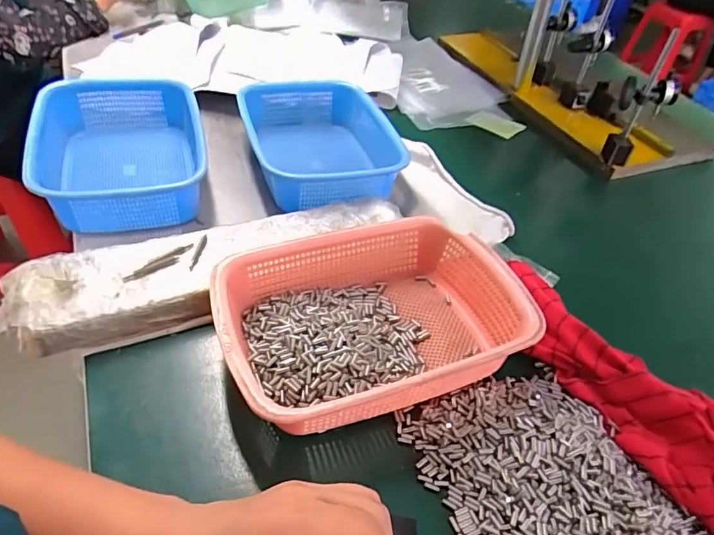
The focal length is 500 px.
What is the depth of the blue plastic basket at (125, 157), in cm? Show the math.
Opposite edges: (22, 158), (206, 158)
Real size ≈ 24.9 cm
Size in pixels = 206 - 22 = 184 px
Distance from the camera = focal length × real size / size in pixels = 500 × 24.9 / 184 = 67.7 cm
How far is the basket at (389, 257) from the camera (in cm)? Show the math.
Opposite edges: (227, 368), (523, 284)
Real size ≈ 31.3 cm
Size in pixels = √((523 - 227)² + (368 - 284)²) = 308 px
Distance from the camera = focal length × real size / size in pixels = 500 × 31.3 / 308 = 50.8 cm
